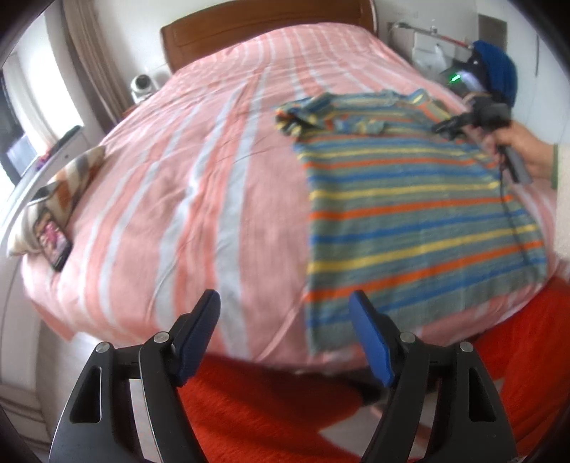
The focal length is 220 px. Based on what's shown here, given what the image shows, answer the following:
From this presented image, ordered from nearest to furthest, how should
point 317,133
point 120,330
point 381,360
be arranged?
point 381,360, point 120,330, point 317,133

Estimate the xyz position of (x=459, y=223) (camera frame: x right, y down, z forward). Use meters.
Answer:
(0.206, -0.014, 0.195)

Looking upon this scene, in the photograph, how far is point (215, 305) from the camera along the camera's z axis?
10.5 cm

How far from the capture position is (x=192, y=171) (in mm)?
320

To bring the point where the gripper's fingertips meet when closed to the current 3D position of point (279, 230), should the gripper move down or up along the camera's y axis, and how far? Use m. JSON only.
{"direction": "up", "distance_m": 0.040}

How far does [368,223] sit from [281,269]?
10.0cm

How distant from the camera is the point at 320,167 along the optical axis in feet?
0.887

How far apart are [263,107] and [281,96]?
84mm

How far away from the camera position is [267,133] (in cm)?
35.4

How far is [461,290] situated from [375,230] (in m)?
0.120

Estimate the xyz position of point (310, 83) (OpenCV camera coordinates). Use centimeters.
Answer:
(8.1, -45.3, 53.7)

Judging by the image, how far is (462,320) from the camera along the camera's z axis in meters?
0.165

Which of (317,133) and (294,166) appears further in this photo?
(317,133)

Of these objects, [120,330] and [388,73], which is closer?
[120,330]

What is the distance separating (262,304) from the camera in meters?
0.200

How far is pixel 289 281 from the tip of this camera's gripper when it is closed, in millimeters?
73

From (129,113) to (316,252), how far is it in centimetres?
220.7

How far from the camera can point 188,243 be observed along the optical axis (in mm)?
233

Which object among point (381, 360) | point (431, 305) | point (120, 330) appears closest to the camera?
point (381, 360)

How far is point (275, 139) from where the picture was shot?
13.23 inches

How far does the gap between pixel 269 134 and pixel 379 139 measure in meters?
0.183

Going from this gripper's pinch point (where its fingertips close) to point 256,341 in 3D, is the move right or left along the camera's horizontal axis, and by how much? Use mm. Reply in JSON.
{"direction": "left", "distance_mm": 25}

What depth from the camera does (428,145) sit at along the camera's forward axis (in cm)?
28.1

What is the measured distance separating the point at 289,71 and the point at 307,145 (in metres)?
0.641

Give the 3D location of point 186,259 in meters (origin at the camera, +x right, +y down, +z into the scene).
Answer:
(-0.105, 0.026, 0.223)

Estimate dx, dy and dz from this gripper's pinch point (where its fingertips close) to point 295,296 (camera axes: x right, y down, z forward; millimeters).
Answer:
(12, 21, 68)

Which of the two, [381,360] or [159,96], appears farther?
[159,96]
